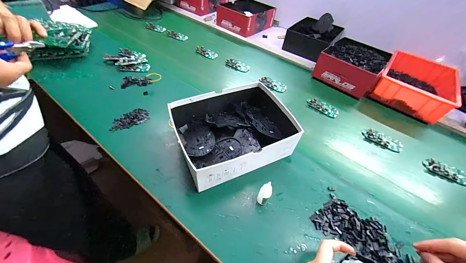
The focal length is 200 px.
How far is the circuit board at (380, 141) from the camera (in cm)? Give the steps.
Opposite edges: (361, 130), (402, 150)
Physical size ≈ 12.4 cm
Size in the image = √((402 - 361)² + (150 - 130)²) = 46 px
Distance = focal length × physical size / size in the image = 200 × 12.4 / 46 = 53.9 cm
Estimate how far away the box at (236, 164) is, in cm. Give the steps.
Opposite edges: (184, 158), (292, 114)
Physical size ≈ 27.4 cm
Size in the image = √((292 - 184)² + (158 - 114)²) = 117 px
Distance = focal length × physical size / size in the image = 200 × 27.4 / 117 = 46.8 cm
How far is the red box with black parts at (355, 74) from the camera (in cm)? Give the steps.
Opposite edges: (320, 52), (379, 79)
Physical size ≈ 23.5 cm
Size in the image = √((379 - 320)² + (79 - 52)²) = 65 px
Distance = focal length × physical size / size in the image = 200 × 23.5 / 65 = 72.3 cm
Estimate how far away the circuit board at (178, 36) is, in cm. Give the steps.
Opposite edges: (166, 31), (187, 39)
Physical size ≈ 9.7 cm
Size in the image = √((187 - 166)² + (39 - 31)²) = 22 px
Distance = focal length × physical size / size in the image = 200 × 9.7 / 22 = 88.2 cm
